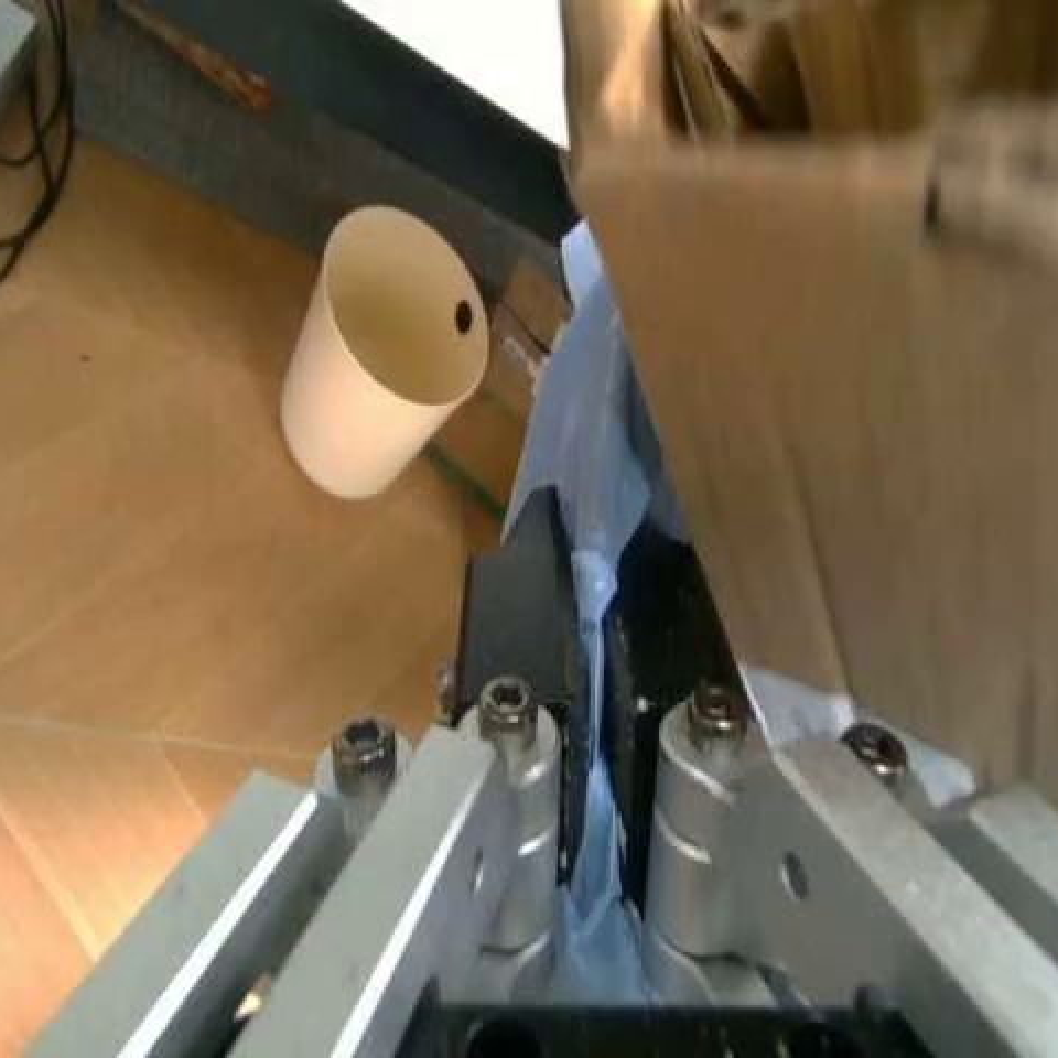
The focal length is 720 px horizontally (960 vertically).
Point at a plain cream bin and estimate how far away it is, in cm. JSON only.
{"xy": [393, 342], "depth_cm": 104.5}
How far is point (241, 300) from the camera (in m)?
1.03
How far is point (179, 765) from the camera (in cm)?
80.8
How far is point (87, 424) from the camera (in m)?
0.86
